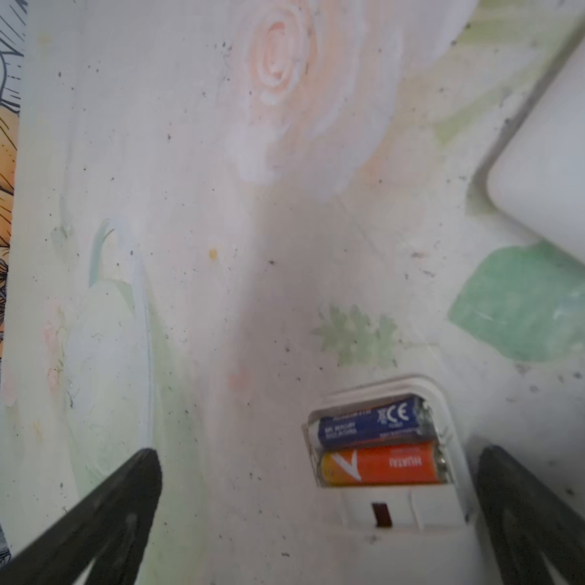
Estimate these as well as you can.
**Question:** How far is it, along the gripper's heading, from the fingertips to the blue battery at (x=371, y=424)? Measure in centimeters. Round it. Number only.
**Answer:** 2

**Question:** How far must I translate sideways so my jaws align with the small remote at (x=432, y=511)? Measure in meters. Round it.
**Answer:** right 0.04

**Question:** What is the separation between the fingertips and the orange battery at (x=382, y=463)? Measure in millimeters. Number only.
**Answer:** 28

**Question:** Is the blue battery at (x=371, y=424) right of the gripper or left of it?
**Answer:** right

